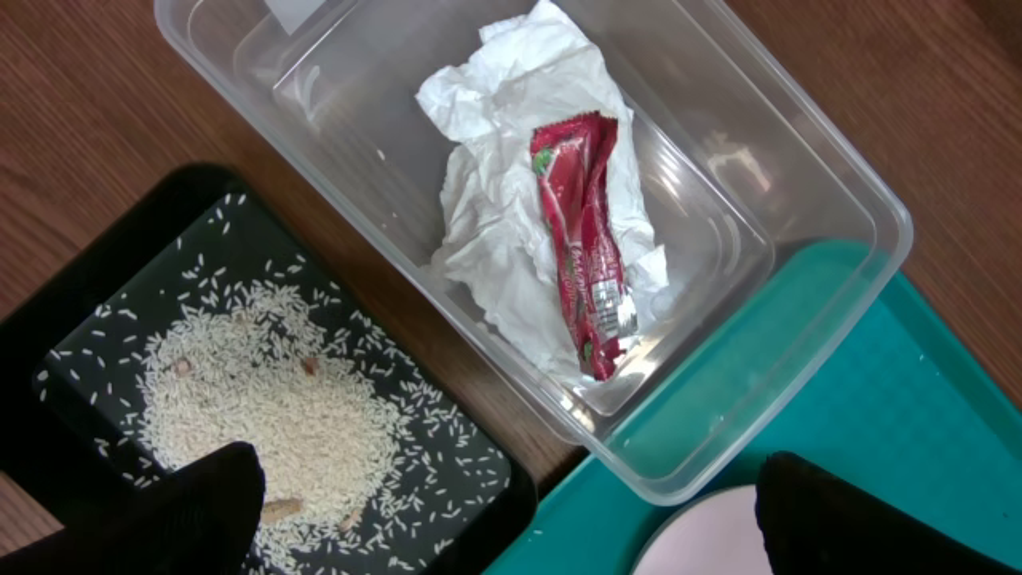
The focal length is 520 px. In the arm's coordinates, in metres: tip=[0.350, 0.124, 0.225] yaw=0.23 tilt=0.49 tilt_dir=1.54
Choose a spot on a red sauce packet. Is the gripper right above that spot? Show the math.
Red sauce packet: at (583, 240)
Where the gripper would land: (461, 347)
Gap right in the picture ≈ 0.060 m
Gap up in the picture ≈ 0.062 m
Picture right, in the arm's axes = (cos(yaw), sin(yaw)) = (cos(0.23), sin(0.23)) = (0.974, 0.228)
Picture up, in the arm's axes = (-sin(yaw), cos(yaw)) = (-0.228, 0.974)
Move = gap right × picture right + gap up × picture up = 0.060 × (0.974, 0.228) + 0.062 × (-0.228, 0.974) = (0.044, 0.074) m
Target = tip + move = (0.350, 0.124) + (0.044, 0.074) = (0.394, 0.198) m
Length of the move = √(0.044² + 0.074²) = 0.086 m
Lined up (within 0.02 m)? 0.086 ≥ 0.02, so no
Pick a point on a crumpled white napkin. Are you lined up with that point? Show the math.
Crumpled white napkin: at (497, 240)
Where the gripper would land: (461, 347)
Gap right in the picture ≈ 0.015 m
Gap up in the picture ≈ 0.061 m
Picture right, in the arm's axes = (cos(yaw), sin(yaw)) = (cos(0.23), sin(0.23)) = (0.974, 0.228)
Picture up, in the arm's axes = (-sin(yaw), cos(yaw)) = (-0.228, 0.974)
Move = gap right × picture right + gap up × picture up = 0.015 × (0.974, 0.228) + 0.061 × (-0.228, 0.974) = (0.001, 0.063) m
Target = tip + move = (0.350, 0.124) + (0.001, 0.063) = (0.351, 0.187) m
Length of the move = √(0.001² + 0.063²) = 0.063 m
Lined up (within 0.02 m)? 0.063 ≥ 0.02, so no
